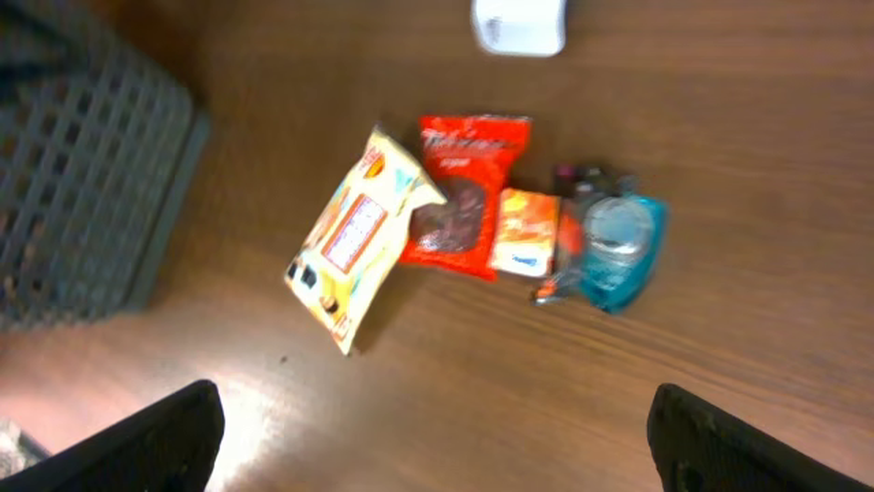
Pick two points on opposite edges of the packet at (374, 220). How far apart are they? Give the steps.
Physical size ≈ 19.7 cm
Edge pixels: (314, 315), (413, 159)
Size in the image = √((413 - 314)² + (315 - 159)²) = 185 px
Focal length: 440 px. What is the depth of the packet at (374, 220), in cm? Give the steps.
Depth = focal length × physical size / size in the image = 440 × 19.7 / 185 = 46.9 cm
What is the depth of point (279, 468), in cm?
49.3
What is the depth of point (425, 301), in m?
0.466
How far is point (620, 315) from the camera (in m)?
0.391
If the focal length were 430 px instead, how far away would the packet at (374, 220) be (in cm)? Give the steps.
Depth = focal length × physical size / size in the image = 430 × 19.7 / 185 = 45.8 cm
